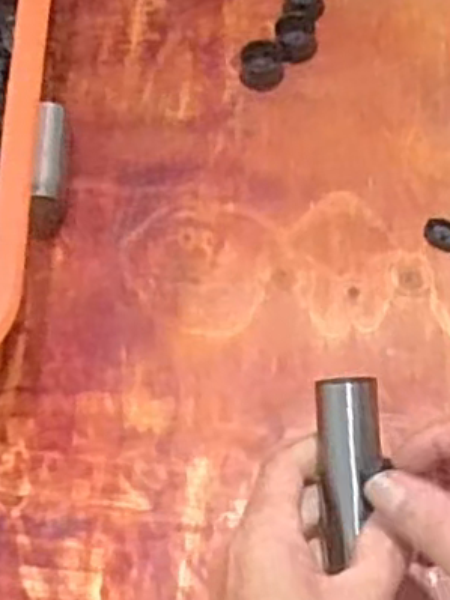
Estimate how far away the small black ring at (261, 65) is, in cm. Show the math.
Opposite edges: (261, 39), (261, 92)
True span ≈ 3.2 cm
Span in the image = 92 - 39 = 53 px
Focal length ≈ 950 px
Distance = focal length × true span / span in the image = 950 × 3.2 / 53 = 57.4 cm
